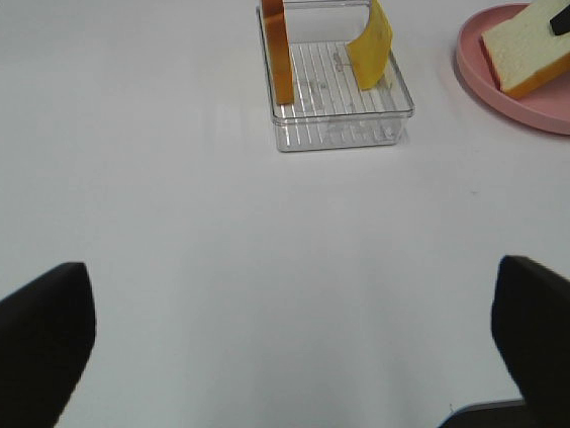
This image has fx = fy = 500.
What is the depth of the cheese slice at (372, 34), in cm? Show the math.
Real size ≈ 8.1 cm
Edge pixels: (357, 83), (381, 7)
Size in the image = √((381 − 357)² + (83 − 7)²) = 80 px
Depth = focal length × real size ÷ size in the image = 500 × 8.1 ÷ 80 = 50.6 cm
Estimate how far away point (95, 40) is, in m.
0.583
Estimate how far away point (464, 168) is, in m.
0.470
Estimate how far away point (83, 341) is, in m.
0.114
